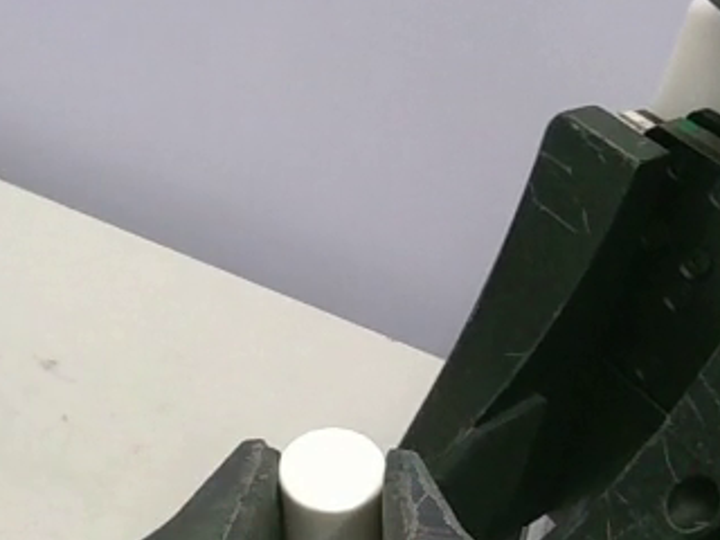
how far behind the surface at 574,52, depth-wise, is the surface at 192,257 in centimetres? 17.0
how far behind the surface at 151,505, depth-wise, is the surface at 480,50 in centimetres? 13.3
how far behind the surface at 498,397, depth-wise, is the surface at 534,120 in centimetres? 56.1
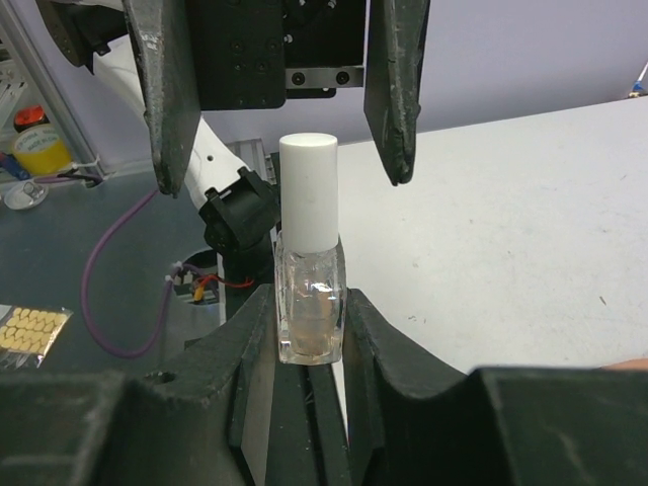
how far behind the surface at 200,64, depth-wise, is the surface at 495,348 in centimetres? 33.0
how far behind the surface at 23,338, depth-wise, is the surface at 3,122 in centimetres? 33.6
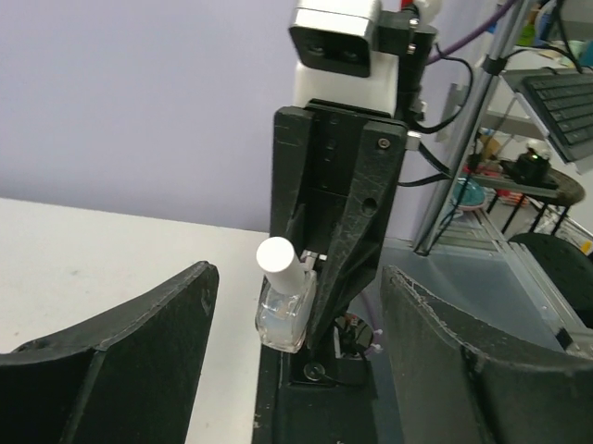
how far behind the surface at 456,252, depth-wise, is the surface at 531,213 in centimetres? 130.6
